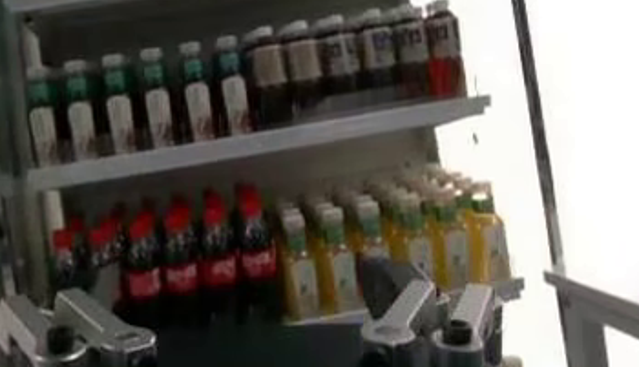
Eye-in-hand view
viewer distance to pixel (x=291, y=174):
58.1 inches
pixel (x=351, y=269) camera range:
45.8 inches
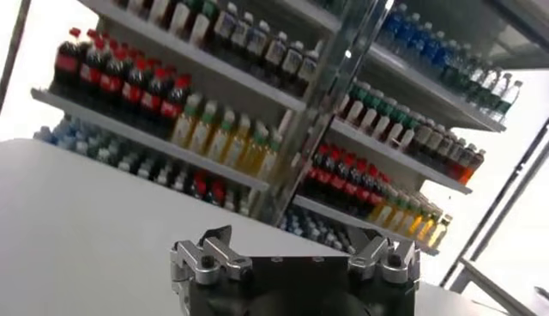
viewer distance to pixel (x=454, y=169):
55.5 inches
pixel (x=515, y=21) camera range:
50.1 inches
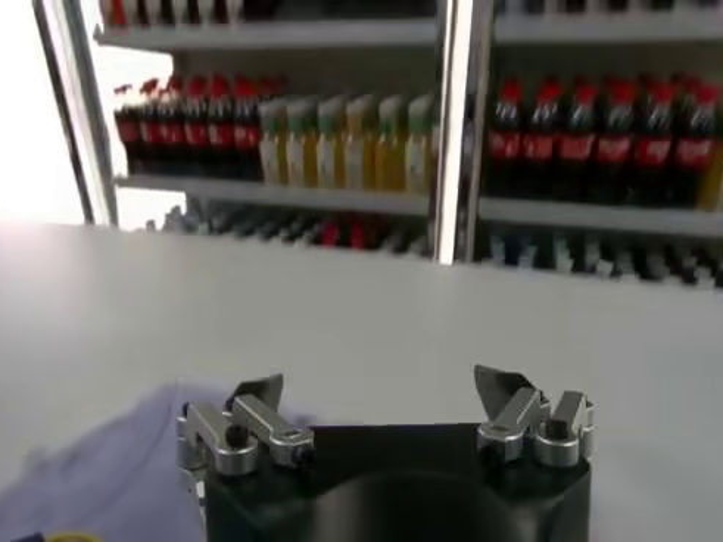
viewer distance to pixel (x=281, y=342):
14.8 inches
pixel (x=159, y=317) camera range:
16.2 inches
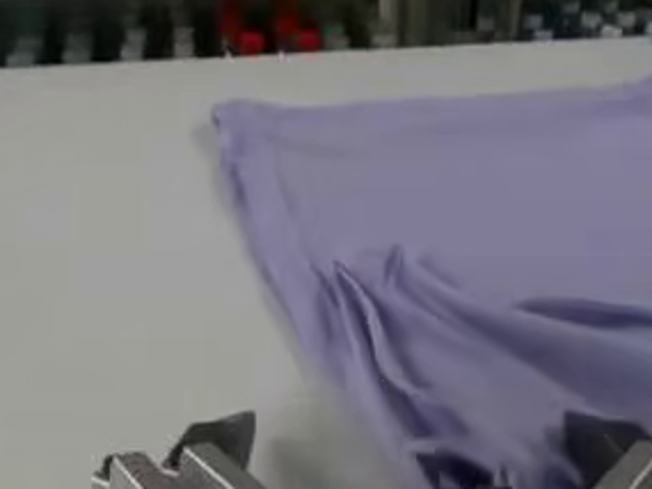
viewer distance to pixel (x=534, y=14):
48.8 inches
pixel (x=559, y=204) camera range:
14.2 inches
